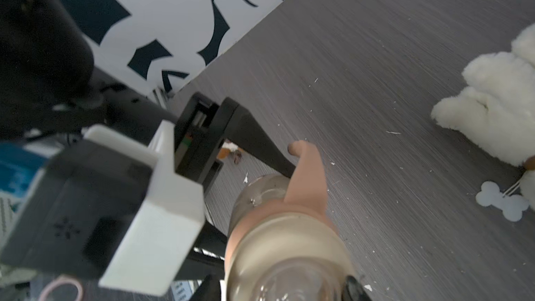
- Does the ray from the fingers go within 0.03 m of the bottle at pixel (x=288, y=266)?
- yes
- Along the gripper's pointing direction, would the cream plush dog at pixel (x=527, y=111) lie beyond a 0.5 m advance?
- no
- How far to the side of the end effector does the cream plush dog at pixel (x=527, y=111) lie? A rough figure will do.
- 28 cm to the right, roughly.
